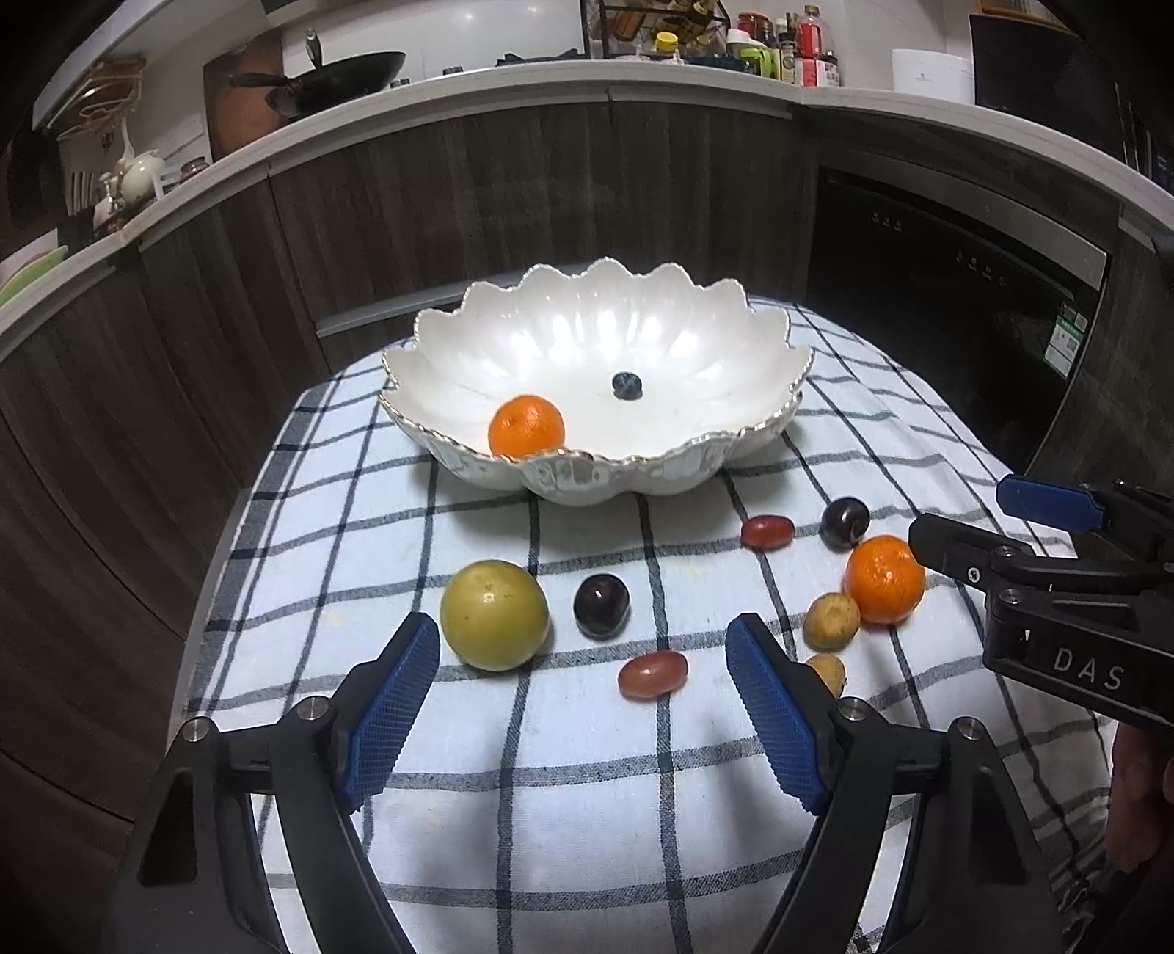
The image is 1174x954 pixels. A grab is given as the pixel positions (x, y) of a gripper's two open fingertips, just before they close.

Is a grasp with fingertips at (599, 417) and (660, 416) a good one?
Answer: No

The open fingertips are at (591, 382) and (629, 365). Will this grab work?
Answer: No

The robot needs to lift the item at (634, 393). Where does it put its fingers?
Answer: [[600, 393], [656, 391]]

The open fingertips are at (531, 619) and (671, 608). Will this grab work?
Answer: Yes

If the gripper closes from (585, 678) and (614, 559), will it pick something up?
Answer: No

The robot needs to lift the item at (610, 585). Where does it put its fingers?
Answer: [[550, 616], [651, 608]]

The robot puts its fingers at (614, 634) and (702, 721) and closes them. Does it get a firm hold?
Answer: No

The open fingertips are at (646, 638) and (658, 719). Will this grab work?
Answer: Yes

